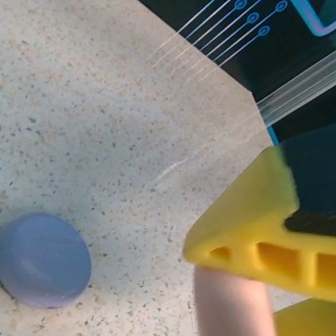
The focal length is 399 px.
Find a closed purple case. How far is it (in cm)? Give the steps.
Pixel: (43, 259)
Edges: (42, 212), (42, 307)
Apparent span = 307 − 212 = 95 px
Real span ≈ 4.7 cm
Depth = focal length × real span / apparent span = 399 × 4.7 / 95 = 19.7 cm
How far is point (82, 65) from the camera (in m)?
0.32
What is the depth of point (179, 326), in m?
0.28
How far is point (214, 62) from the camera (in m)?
0.63
